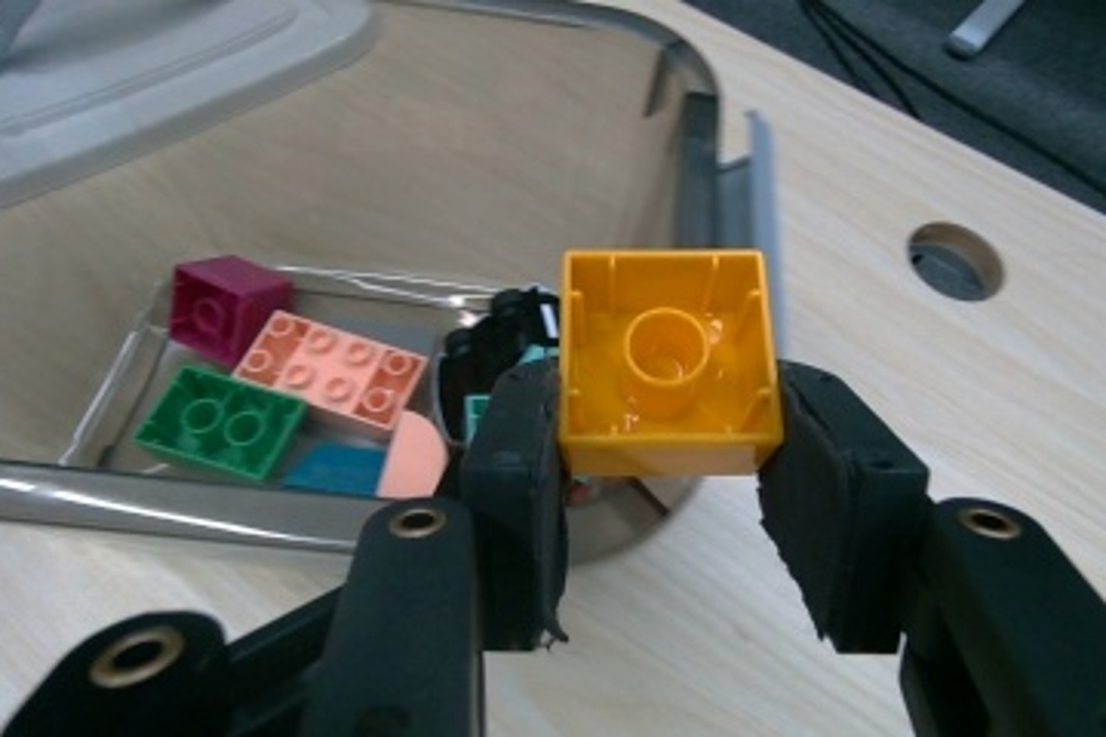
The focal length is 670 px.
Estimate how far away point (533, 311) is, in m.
0.233
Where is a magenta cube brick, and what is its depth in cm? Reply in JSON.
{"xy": [231, 293], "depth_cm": 25.0}
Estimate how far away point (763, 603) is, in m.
0.245
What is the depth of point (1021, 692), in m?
0.049
